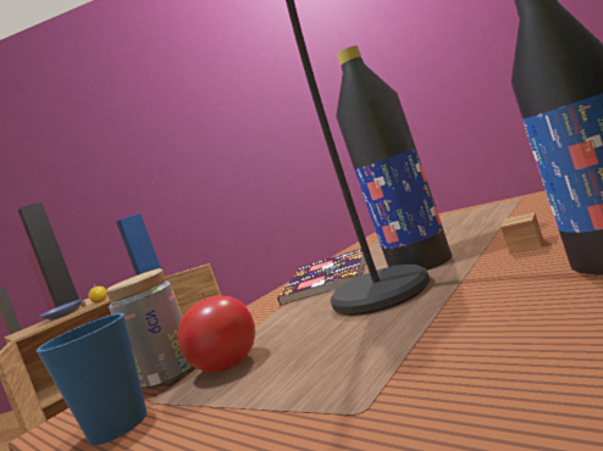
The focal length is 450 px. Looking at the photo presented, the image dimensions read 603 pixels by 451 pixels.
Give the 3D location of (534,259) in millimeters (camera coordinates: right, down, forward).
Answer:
(253, 36, 498)

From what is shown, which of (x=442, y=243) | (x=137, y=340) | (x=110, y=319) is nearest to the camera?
(x=110, y=319)

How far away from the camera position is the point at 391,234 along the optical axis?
1.959 ft

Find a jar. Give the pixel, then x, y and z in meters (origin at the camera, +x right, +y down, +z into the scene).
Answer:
(151, 327), at (-0.165, 0.112, 0.495)

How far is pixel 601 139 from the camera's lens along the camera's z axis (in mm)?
375

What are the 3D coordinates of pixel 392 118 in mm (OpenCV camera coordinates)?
(116, -137, 575)

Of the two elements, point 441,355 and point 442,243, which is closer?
point 441,355

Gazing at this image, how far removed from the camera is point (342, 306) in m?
0.519

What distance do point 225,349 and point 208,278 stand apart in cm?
124.8

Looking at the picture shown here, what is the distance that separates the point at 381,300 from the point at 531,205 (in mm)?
410

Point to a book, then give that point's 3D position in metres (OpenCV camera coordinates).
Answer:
[322, 277], at (0.033, 0.080, 0.700)

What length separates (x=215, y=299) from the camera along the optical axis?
48.3 centimetres

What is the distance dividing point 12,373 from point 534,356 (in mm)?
1430

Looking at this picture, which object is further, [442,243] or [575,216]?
[442,243]

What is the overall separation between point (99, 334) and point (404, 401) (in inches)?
10.56

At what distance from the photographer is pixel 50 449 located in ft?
1.444

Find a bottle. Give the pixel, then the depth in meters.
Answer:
[388, 167], 0.577 meters

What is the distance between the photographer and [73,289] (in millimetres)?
2547

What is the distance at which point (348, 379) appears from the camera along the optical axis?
0.368 m

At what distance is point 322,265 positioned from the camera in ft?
2.605
